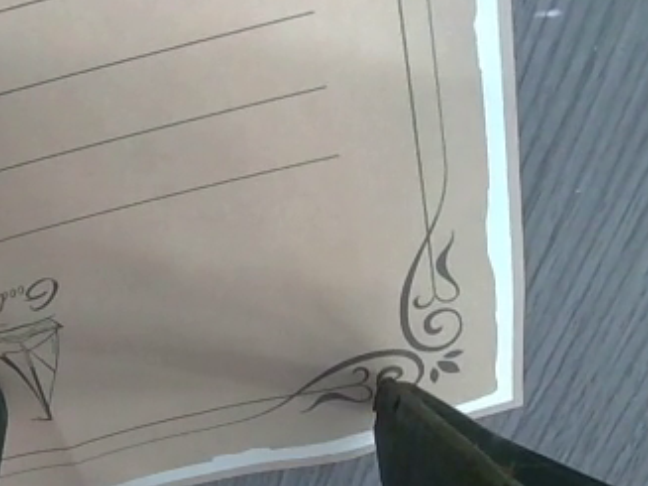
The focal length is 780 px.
How far is the spot at x=561, y=6 away from the spot at x=516, y=175? In millimeters, please. Return JSON.
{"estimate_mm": 28}
In this picture, how far from the camera is the spot at x=26, y=439? In millimeters, please. Return JSON.
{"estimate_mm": 147}
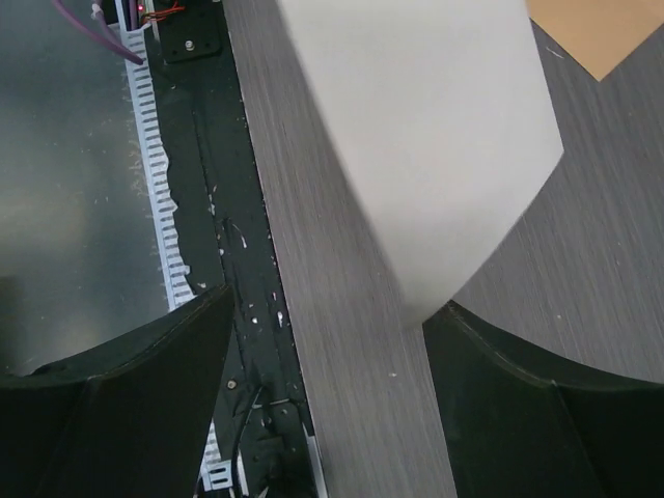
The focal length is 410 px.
How far is the spot at x=45, y=250 away from the spot at x=221, y=440? In millimeters, please. Return JSON.
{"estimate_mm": 294}
In this picture, how far from the camera is the spot at x=45, y=250? In millimeters, please. Return JSON.
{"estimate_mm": 461}
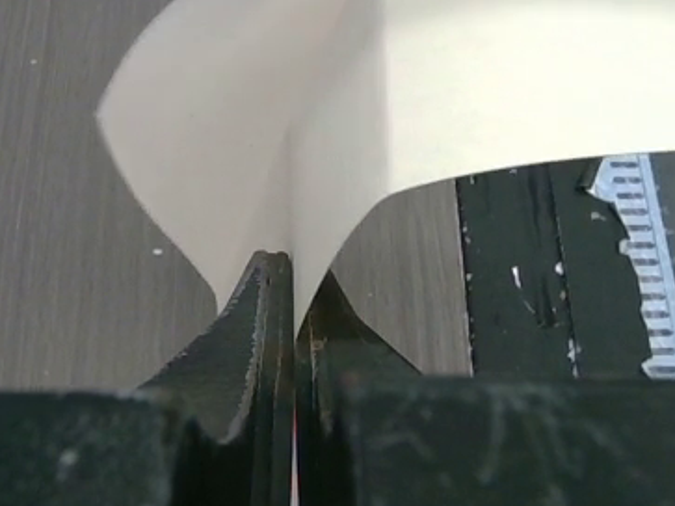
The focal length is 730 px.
How far is the spot at x=398, y=348 away from the spot at x=661, y=226? In millimeters, please. Return JSON.
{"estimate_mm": 185}
In this picture, how far from the camera is the spot at x=67, y=227? In millimeters, please. Return JSON.
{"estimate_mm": 458}
